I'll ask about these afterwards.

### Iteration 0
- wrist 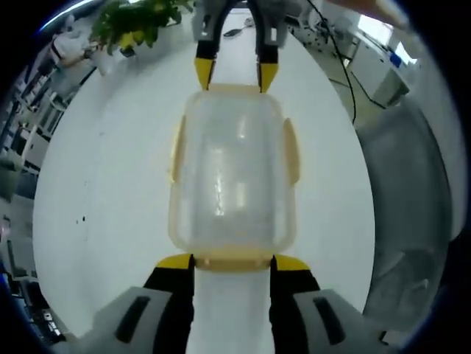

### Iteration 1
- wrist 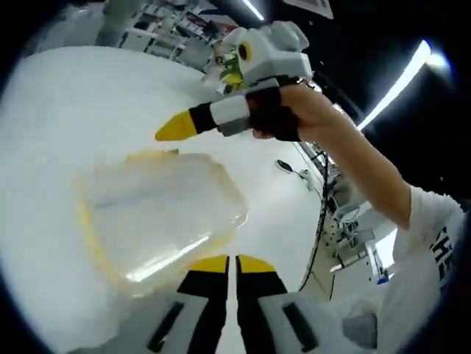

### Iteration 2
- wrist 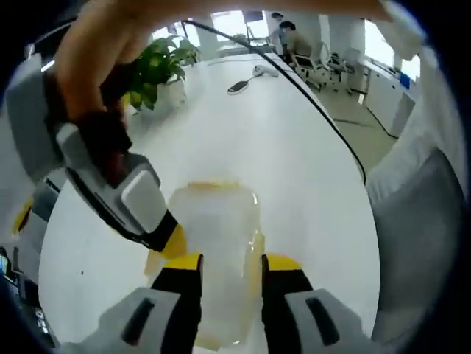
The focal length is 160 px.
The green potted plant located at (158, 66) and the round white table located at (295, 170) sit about 482 mm from each other.
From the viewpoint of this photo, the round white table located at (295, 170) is 260 mm away.
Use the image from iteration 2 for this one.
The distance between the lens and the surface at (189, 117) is 445 mm.
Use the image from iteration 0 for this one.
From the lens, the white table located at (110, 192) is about 229 mm away.
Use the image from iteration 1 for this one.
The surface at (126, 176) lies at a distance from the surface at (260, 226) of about 266 mm.
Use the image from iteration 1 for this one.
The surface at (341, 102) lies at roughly 3241 mm from the camera.
